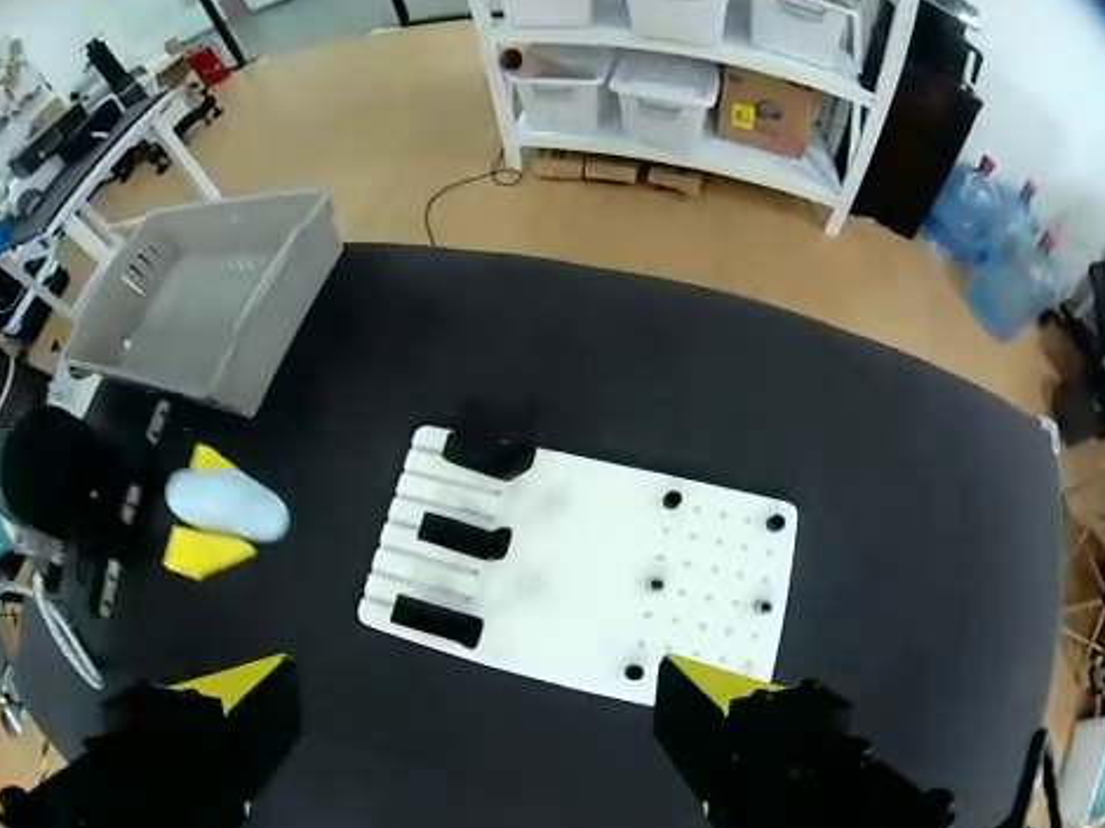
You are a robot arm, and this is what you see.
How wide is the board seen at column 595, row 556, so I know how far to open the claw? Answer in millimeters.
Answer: About 159 millimeters.
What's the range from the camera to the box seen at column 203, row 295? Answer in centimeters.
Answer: About 51.2 centimeters.
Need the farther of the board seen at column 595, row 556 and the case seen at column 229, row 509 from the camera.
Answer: The board.
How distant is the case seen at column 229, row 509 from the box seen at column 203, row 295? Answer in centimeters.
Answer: About 47.5 centimeters.
